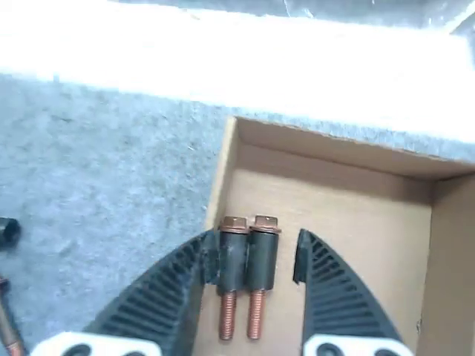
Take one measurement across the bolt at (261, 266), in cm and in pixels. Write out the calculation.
Physical size ≈ 7.5 cm
Edges: (254, 339), (266, 217)
Size in pixels = √((266 − 254)² + (339 − 217)²) = 123 px
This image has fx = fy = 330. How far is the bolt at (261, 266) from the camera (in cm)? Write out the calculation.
Depth = focal length × physical size / size in pixels = 330 × 7.5 / 123 = 20.1 cm
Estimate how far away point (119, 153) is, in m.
0.226
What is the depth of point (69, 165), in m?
0.224
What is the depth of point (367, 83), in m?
0.238
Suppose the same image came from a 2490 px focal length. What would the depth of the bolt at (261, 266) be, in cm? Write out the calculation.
Depth = focal length × physical size / size in pixels = 2490 × 7.5 / 123 = 151.8 cm
